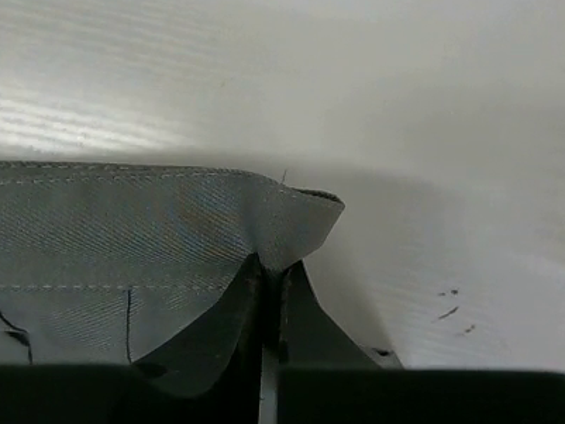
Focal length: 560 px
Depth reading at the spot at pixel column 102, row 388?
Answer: I'd estimate 3.4 cm.
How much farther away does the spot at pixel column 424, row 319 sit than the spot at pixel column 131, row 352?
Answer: by 4.1 cm
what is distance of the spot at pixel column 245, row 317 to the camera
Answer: The depth is 10.1 cm.
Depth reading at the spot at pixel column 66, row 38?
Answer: Roughly 26.4 cm from the viewpoint.
